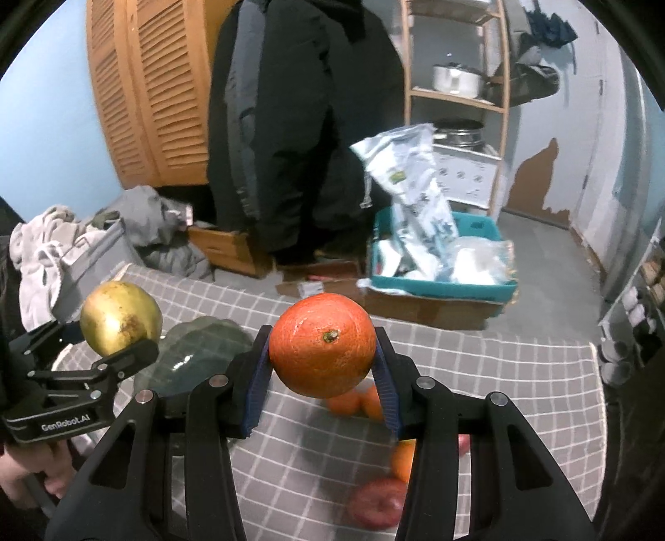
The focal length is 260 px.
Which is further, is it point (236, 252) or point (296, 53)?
point (236, 252)

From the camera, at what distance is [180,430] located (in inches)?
2.41

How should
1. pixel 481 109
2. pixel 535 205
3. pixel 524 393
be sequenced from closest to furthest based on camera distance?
pixel 524 393 < pixel 481 109 < pixel 535 205

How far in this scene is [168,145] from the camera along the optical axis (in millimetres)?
710

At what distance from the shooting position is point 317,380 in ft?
0.292

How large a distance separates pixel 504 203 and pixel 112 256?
1.950 metres

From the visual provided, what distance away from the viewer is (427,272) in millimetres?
542

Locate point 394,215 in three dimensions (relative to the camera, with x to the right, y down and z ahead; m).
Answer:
(0.160, -0.118, 0.538)

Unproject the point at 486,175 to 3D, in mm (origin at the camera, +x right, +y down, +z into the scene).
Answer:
(461, -263, 577)

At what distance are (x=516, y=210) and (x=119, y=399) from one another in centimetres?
201.8

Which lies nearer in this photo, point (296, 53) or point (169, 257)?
point (296, 53)

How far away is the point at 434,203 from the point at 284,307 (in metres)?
0.445

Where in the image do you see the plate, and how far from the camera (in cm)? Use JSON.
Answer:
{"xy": [195, 358], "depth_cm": 38.9}

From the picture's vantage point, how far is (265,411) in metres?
0.306

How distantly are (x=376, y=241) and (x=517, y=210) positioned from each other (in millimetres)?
1386

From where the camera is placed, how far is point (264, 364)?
0.299 ft

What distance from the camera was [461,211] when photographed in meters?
0.686

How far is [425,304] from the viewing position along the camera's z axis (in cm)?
53.6

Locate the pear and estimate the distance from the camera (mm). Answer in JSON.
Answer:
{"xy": [121, 318], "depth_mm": 129}
